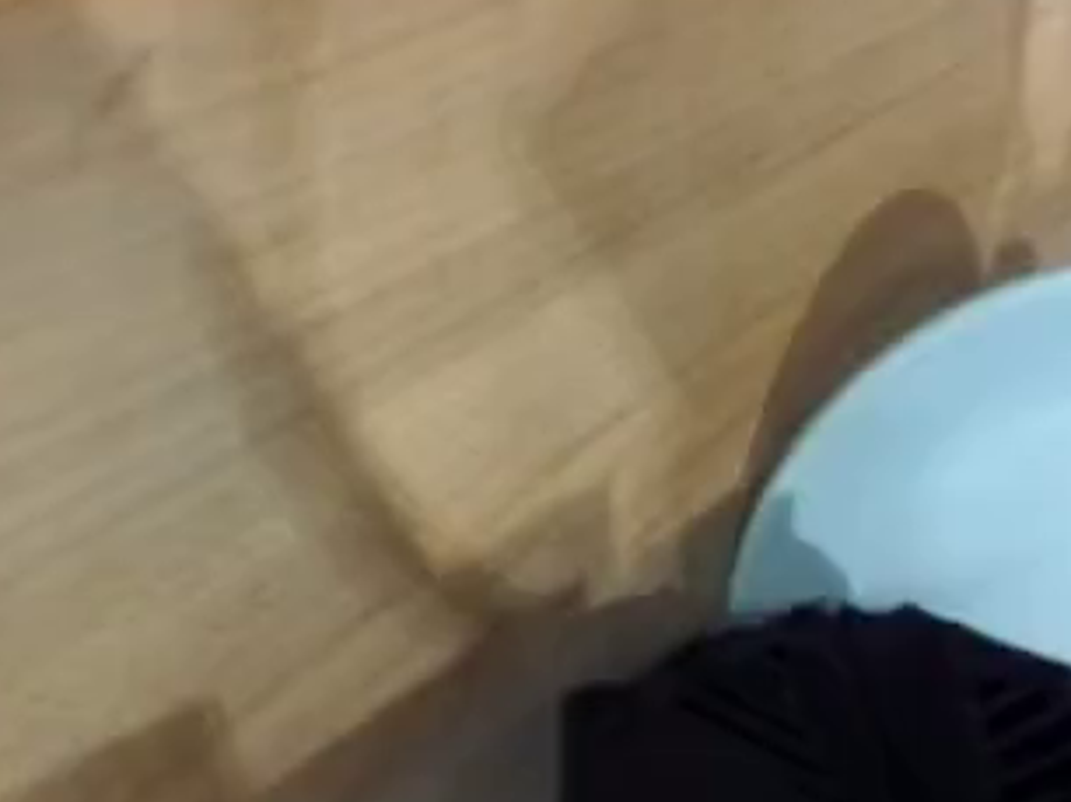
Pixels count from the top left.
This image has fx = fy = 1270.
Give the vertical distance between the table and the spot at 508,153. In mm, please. Measured up from the table, the spot at 508,153 is at 0 millimeters.
